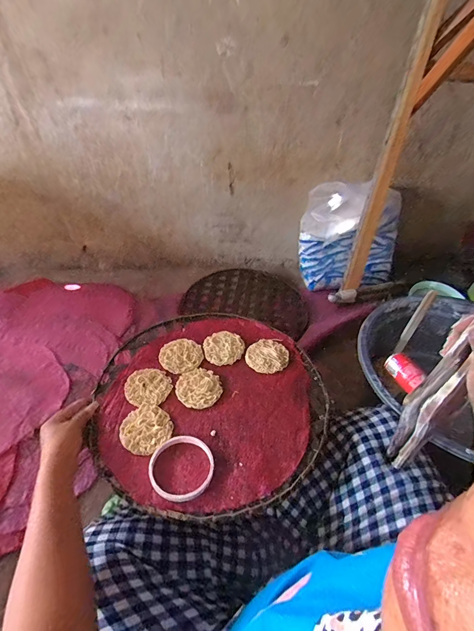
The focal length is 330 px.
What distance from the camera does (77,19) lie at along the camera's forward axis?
74.3 centimetres

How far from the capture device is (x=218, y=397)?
55.3 centimetres

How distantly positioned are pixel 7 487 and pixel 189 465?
0.428 metres

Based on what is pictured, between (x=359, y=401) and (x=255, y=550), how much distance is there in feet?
1.436

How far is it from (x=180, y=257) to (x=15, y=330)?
20.92 inches

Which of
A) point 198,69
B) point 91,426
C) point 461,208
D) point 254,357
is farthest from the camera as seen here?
point 461,208

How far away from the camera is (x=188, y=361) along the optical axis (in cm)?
60.3

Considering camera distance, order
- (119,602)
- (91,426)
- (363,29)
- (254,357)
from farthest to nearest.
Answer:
1. (363,29)
2. (254,357)
3. (91,426)
4. (119,602)

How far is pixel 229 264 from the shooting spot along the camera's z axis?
116.0cm

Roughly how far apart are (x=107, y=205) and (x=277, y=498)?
953 millimetres

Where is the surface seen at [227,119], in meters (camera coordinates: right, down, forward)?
(-0.026, -0.521, 0.881)

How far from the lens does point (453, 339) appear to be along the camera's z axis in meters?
0.380

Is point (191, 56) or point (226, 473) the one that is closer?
point (226, 473)

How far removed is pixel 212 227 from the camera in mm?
1086

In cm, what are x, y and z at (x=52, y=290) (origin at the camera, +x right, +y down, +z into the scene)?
(-57.8, -7.8, 103.8)

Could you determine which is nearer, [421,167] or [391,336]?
[391,336]

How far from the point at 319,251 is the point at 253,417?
64.7 cm

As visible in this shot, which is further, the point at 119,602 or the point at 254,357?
the point at 254,357

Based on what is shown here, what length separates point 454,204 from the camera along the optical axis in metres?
1.163

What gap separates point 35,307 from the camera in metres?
0.975

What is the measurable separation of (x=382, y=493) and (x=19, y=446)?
694mm

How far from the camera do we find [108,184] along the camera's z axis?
3.262 feet

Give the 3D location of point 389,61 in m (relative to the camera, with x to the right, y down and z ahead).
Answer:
(0.333, -0.554, 0.722)
